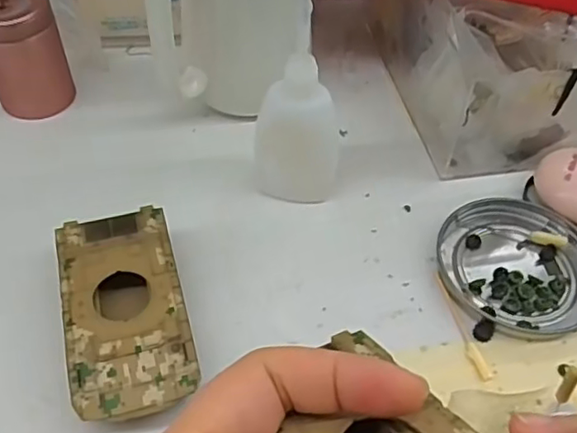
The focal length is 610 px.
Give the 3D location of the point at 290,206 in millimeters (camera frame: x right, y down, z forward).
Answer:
(1, -6, 328)

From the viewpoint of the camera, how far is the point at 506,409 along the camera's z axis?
224 millimetres

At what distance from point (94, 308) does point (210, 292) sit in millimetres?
55

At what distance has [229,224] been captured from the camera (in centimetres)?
31.8

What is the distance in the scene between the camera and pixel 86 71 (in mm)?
389

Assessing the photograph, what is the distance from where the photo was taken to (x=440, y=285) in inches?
11.68

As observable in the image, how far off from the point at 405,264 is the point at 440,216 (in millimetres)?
38

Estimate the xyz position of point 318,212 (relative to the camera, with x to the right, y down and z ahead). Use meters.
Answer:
(0.016, -0.002, 0.326)

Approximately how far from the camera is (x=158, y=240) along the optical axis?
0.280m

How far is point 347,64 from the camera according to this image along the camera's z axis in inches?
16.17

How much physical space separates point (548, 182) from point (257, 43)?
174 mm

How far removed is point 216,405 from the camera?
0.157 metres

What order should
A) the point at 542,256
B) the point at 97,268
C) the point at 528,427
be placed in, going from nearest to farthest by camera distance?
the point at 528,427, the point at 97,268, the point at 542,256

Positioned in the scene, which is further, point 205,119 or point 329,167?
point 205,119

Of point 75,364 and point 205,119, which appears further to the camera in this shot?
point 205,119

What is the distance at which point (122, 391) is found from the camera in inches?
9.30

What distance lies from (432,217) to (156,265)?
5.80 inches

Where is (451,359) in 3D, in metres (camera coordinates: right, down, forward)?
(0.073, 0.064, 0.272)

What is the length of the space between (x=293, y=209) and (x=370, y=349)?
5.56 inches

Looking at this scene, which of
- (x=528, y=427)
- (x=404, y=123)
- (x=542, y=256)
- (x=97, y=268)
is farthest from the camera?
(x=404, y=123)

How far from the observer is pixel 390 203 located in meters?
0.331

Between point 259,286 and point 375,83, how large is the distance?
0.566 feet

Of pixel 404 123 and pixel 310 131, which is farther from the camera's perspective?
pixel 404 123
